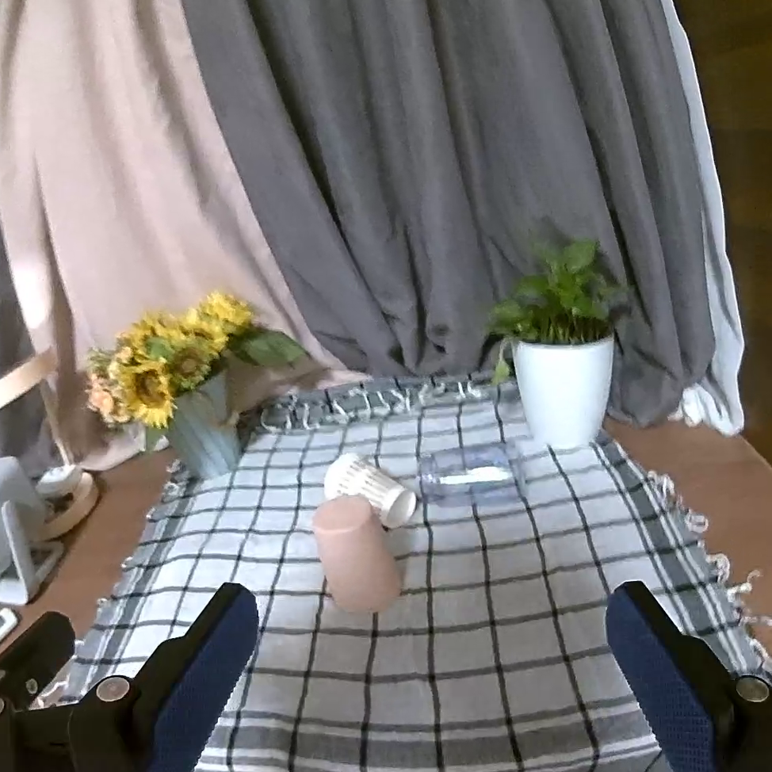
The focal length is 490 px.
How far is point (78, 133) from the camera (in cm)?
51.2
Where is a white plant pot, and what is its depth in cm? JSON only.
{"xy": [563, 384], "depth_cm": 60.5}
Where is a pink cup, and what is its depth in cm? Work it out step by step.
Location: (364, 580)
Opposite edges: (322, 564), (387, 546)
Size in the image = √((387 − 322)² + (564 − 546)²) = 67 px
Real size ≈ 6.4 cm
Depth = focal length × real size ÷ size in the image = 490 × 6.4 ÷ 67 = 46.8 cm
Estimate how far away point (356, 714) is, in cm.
36.8
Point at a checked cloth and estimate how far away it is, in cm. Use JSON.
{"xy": [479, 698], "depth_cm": 36.7}
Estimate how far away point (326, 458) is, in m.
0.74
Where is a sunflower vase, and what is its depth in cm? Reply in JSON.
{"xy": [201, 433], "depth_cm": 69.0}
